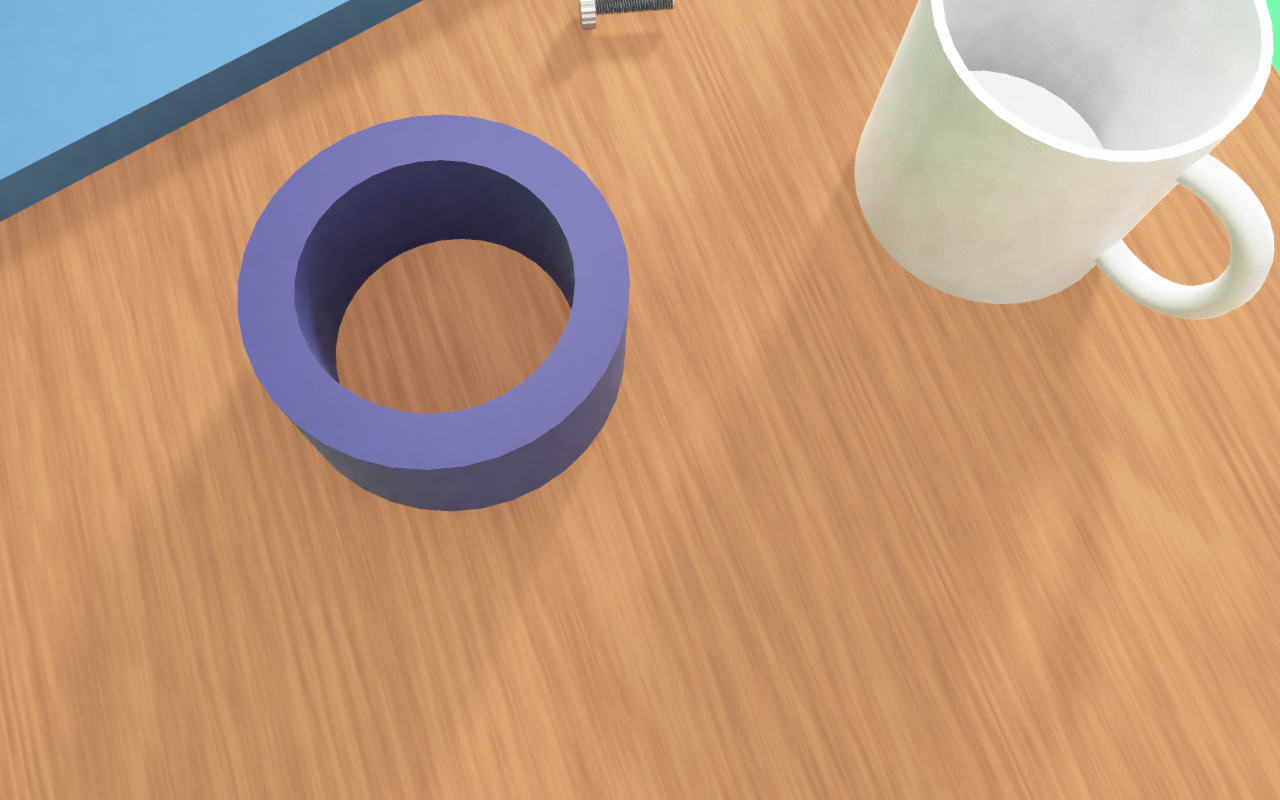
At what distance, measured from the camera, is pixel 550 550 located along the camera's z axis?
0.31m

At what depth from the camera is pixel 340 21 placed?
0.36 m

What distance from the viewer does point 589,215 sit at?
29.4 centimetres

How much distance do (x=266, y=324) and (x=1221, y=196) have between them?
0.25 metres

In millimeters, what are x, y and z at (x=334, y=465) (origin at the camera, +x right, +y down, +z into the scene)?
(-89, 19, 306)

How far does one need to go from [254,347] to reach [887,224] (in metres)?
0.20

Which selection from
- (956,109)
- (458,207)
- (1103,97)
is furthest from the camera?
(1103,97)

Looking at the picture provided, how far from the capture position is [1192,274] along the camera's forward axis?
350 millimetres

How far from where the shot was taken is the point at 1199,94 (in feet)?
1.00

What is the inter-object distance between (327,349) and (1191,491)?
10.62 inches

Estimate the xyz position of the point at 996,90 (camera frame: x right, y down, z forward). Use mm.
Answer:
(124, -108, 366)

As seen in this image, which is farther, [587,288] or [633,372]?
[633,372]

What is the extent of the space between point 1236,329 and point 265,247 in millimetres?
305

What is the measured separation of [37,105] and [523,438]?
0.20 m

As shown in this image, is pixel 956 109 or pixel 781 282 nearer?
pixel 956 109

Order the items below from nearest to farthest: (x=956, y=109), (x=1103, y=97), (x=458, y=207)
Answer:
(x=956, y=109)
(x=458, y=207)
(x=1103, y=97)

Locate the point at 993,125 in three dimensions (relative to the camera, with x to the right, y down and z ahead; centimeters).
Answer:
(9.1, -7.0, 26.8)

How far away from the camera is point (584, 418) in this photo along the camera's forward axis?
29.1 cm

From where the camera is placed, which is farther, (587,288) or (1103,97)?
(1103,97)

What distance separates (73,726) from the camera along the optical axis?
291 millimetres

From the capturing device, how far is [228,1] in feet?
1.15

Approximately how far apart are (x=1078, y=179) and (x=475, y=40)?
209 mm

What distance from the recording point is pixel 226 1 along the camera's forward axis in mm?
350
